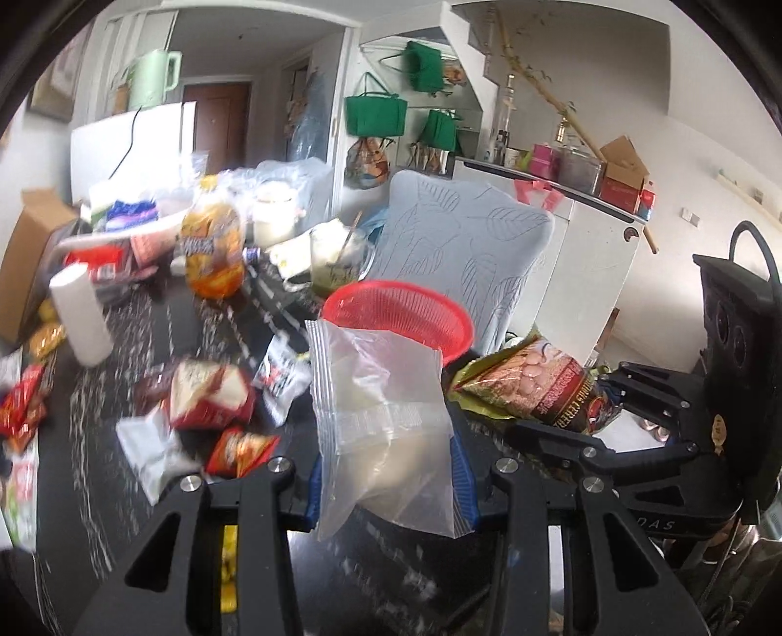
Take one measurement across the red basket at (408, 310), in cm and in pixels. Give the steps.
Physical size ≈ 17.9 cm
Opposite edges: (336, 290), (472, 340)
Size in pixels = √((472 − 336)² + (340 − 290)²) = 145 px
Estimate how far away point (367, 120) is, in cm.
166.5
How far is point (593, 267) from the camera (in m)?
1.252
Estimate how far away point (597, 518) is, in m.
0.050
